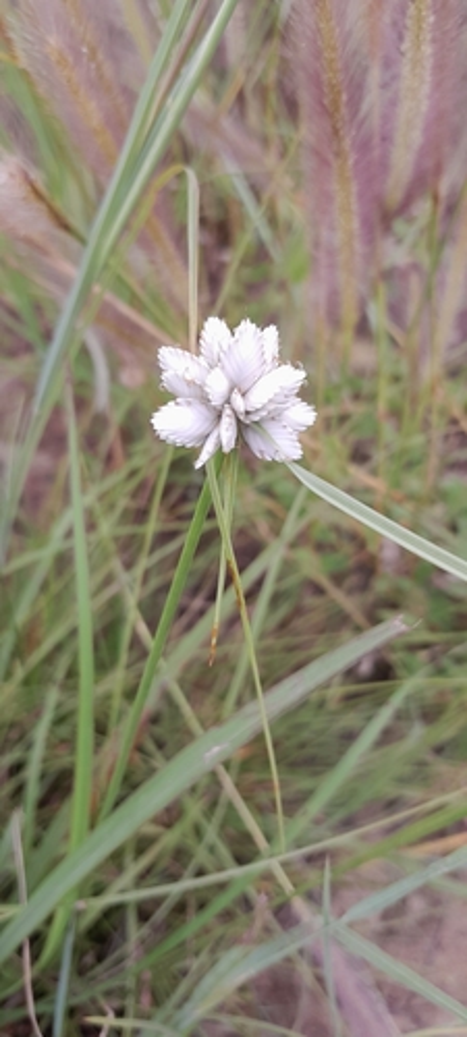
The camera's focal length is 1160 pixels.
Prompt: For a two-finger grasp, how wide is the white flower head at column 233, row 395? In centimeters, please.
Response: 1.9 cm

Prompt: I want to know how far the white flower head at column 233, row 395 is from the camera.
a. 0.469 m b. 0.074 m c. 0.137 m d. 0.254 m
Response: c

